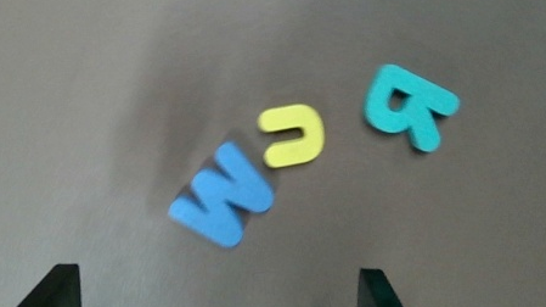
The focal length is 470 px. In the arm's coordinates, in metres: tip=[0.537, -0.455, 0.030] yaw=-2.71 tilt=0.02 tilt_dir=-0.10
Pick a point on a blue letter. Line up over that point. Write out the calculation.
Blue letter: at (209, 215)
Going straight down, the gripper lands at: (226, 252)
Offset right in the image ≈ -0.006 m
Offset up in the image ≈ 0.018 m
Image right, in the arm's axes = (cos(yaw), sin(yaw)) = (cos(-2.71), sin(-2.71)) = (-0.908, -0.418)
Image up, in the arm's axes = (-sin(yaw), cos(yaw)) = (0.418, -0.908)
Move = offset right * image right + offset up * image up = -0.006 * (-0.908, -0.418) + 0.018 * (0.418, -0.908) = (0.013, -0.014) m
New position = tip + move = (0.537, -0.455) + (0.013, -0.014) = (0.550, -0.469) m
Length of the move = sqrt(0.013^2 + (-0.014)^2) = 0.019 m
Lined up to begin with (within 0.02 m)? 0.019 < 0.02, so yes
